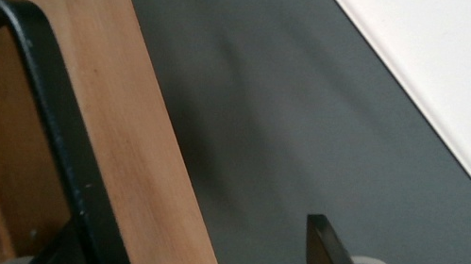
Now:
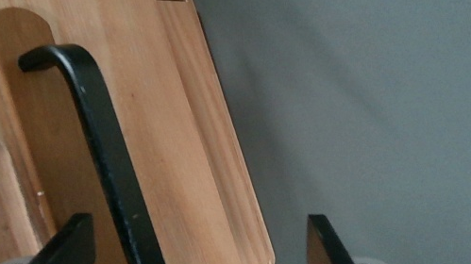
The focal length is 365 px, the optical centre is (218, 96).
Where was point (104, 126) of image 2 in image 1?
moved
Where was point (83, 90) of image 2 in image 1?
moved
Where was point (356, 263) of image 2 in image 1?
on the gripper
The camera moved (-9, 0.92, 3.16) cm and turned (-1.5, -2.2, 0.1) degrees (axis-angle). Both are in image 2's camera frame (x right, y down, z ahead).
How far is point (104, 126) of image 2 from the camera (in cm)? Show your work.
Same point in image 1: it moved, so can't triangulate
Depth by eye ≈ 14.2 cm
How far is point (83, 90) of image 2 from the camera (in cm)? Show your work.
Same point in image 1: it moved, so can't triangulate
Depth by eye ≈ 14.1 cm
